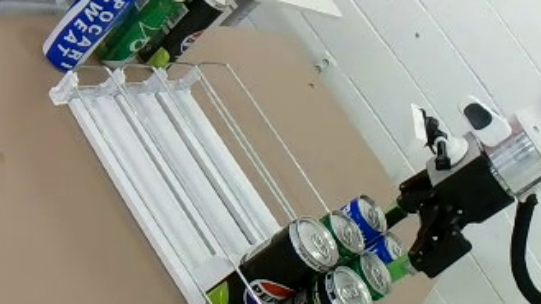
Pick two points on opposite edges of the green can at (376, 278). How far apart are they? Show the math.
Physical size ~ 4.9 cm
Edge pixels: (360, 255), (387, 294)
Size in pixels = sqrt((387 - 360)**2 + (294 - 255)**2) = 47 px
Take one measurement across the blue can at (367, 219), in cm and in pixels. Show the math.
Physical size ~ 5.0 cm
Edge pixels: (352, 200), (380, 235)
Size in pixels = sqrt((380 - 352)**2 + (235 - 200)**2) = 45 px
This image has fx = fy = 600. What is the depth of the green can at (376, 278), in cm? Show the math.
Distance from the camera = focal length * physical size / size in pixels = 600 * 4.9 / 47 = 62.6 cm
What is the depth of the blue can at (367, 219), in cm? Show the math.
Distance from the camera = focal length * physical size / size in pixels = 600 * 5.0 / 45 = 66.7 cm
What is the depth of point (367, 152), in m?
1.188
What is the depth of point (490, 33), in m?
1.976
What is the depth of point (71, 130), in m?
0.582
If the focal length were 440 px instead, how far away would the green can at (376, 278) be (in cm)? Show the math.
Distance from the camera = focal length * physical size / size in pixels = 440 * 4.9 / 47 = 45.9 cm
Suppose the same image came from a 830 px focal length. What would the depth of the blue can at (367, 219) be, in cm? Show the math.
Distance from the camera = focal length * physical size / size in pixels = 830 * 5.0 / 45 = 92.2 cm
